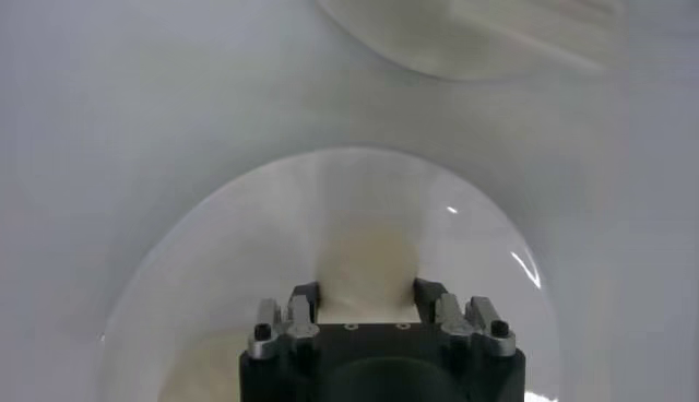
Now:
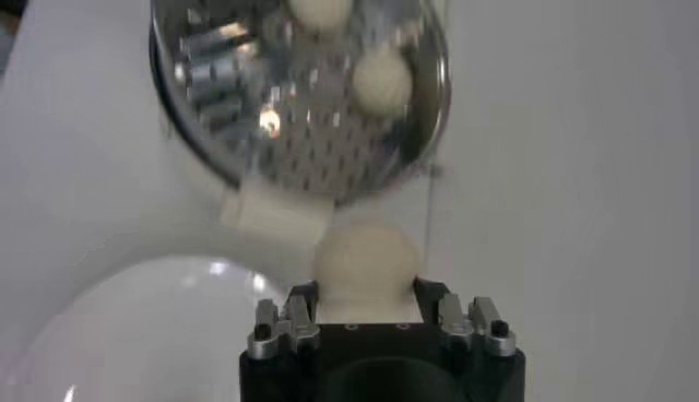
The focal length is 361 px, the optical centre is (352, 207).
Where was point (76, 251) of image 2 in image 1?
[163, 155]
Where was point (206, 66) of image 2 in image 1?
out of view
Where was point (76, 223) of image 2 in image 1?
[155, 106]
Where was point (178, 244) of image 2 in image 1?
[319, 137]
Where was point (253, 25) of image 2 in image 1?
out of view
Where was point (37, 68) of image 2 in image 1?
out of view
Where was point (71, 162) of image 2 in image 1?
out of view
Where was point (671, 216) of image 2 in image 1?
out of view
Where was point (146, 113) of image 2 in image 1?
out of view
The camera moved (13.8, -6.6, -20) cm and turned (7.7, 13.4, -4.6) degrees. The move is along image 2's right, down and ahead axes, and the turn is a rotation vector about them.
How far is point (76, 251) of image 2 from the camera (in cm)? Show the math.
Match in image 1: (163, 155)
Lens distortion: small
With the camera's turn undone = (163, 155) rotated by (-7.7, -13.4, 4.6) degrees = (46, 178)
Parallax in y = 178 − 251 = -73 px
Pixels from centre = 178 − 207 = -29 px
Depth = (focal length × move down − pixels from centre × move ahead) / parallax = (361 × (-6.6) − (-29) × (-20)) / (-73) = (-2382.6 − 580) / (-73) = -2962.6 / (-73) = 40.6 cm
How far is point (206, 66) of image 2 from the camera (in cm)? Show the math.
Match in image 1: out of view, so can't triangulate
Estimated depth ≈ 34.0 cm
